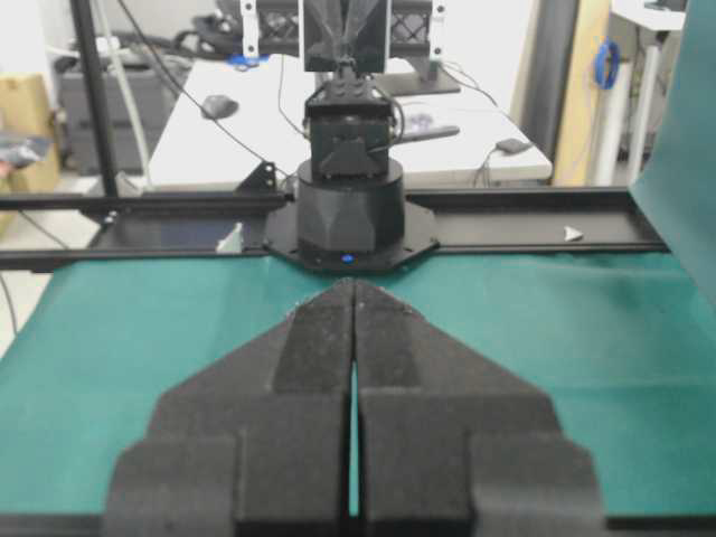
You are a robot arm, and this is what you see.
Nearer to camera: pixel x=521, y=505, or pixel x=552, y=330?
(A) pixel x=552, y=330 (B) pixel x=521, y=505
B
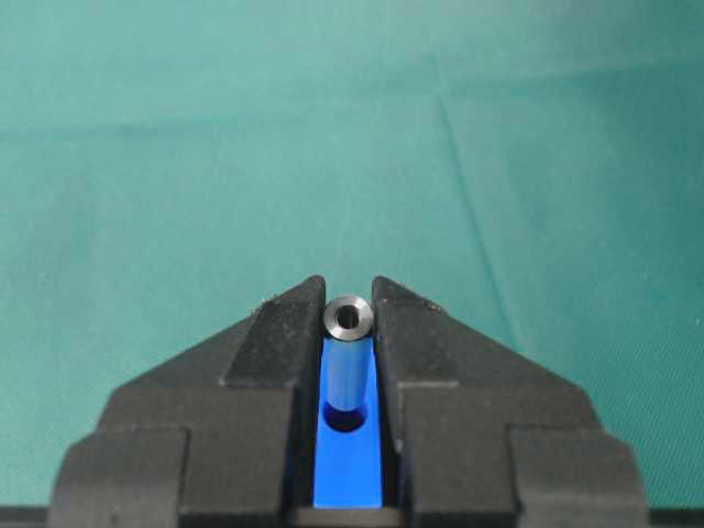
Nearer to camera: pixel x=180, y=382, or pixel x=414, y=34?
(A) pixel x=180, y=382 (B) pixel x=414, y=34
A
